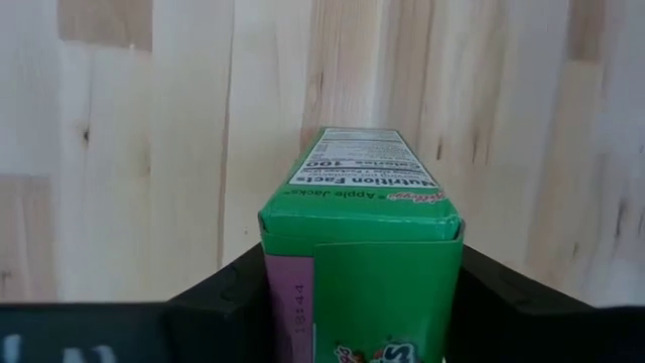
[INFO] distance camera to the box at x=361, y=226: 6.3 cm
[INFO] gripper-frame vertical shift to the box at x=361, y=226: up by 2.6 cm
